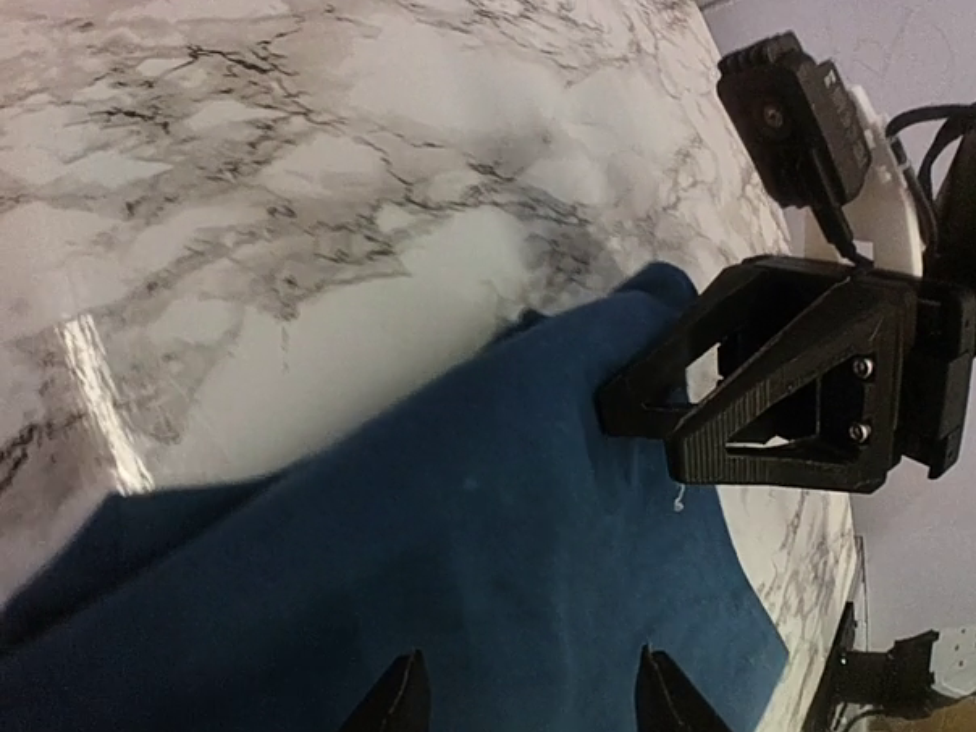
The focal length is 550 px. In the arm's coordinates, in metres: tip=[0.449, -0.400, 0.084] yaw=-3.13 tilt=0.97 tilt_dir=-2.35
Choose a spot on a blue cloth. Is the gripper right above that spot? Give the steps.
Blue cloth: pixel (210, 629)
Where the gripper would land: (392, 634)
Offset right in the picture: about -0.046 m
Offset up in the picture: about 0.005 m
Picture right, in the arm's axes = (cos(yaw), sin(yaw)) = (cos(-3.13), sin(-3.13)) = (-1.000, -0.012)
Picture up, in the arm's axes = (-sin(yaw), cos(yaw)) = (0.012, -1.000)
Move = offset right * picture right + offset up * picture up = -0.046 * (-1.000, -0.012) + 0.005 * (0.012, -1.000) = (0.046, -0.004) m
New position = tip + move = (0.449, -0.400) + (0.046, -0.004) = (0.495, -0.404) m
Distance to move = sqrt(0.046^2 + (-0.004)^2) = 0.046 m
Lined up (within 0.02 m)? 0.046 >= 0.02, so no
